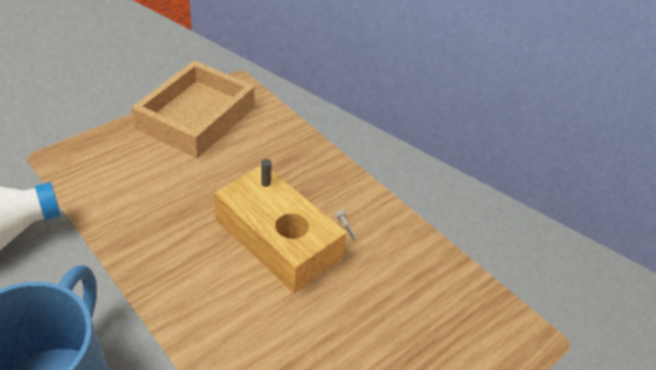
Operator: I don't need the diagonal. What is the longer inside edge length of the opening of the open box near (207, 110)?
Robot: 8.5 centimeters
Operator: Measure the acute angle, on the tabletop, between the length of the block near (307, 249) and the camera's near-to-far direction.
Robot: 49 deg
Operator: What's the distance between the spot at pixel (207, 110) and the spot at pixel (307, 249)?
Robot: 22.9 centimeters
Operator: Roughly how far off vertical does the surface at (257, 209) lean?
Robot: 90 deg
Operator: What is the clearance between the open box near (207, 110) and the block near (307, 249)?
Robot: 7.5 centimeters
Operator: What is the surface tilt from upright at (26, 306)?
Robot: 0 deg
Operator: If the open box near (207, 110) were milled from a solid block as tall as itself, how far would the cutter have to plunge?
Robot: 2.0 centimeters
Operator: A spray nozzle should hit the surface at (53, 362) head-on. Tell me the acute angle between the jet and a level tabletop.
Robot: 90 deg
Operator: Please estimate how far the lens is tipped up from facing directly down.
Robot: 46 deg
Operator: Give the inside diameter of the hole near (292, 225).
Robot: 2.8 centimeters
